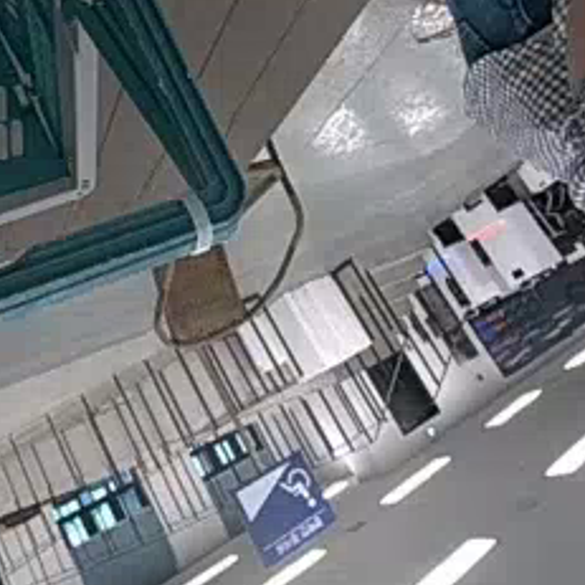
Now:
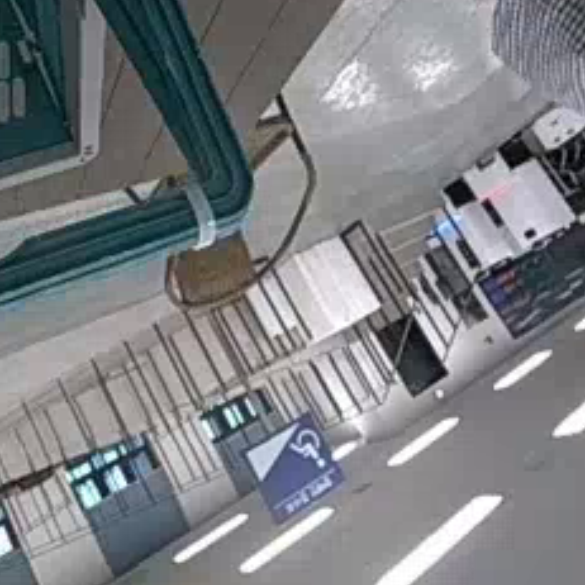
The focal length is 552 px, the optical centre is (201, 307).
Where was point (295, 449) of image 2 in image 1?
[285, 488]
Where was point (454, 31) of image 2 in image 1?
[439, 81]
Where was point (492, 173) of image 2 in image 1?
[479, 214]
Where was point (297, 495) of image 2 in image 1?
[288, 535]
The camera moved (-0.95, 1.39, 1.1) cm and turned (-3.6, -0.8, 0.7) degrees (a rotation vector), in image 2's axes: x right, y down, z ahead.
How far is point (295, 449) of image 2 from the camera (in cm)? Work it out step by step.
Match in image 1: (285, 488)
Lens distortion: small
With the camera's turn undone = (285, 488) rotated by (3.6, 0.8, -0.7) degrees = (293, 450)
Parallax in x = 293 - 295 = -2 px, too small to triangulate
Depth ≈ 393.3 cm
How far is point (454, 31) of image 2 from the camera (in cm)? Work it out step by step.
Match in image 1: (439, 81)
Lens distortion: small
With the camera's turn undone = (439, 81) rotated by (3.6, 0.8, -0.7) degrees = (452, 35)
Parallax in y = 35 - 31 = 4 px, too small to triangulate
Depth ≈ 272.9 cm
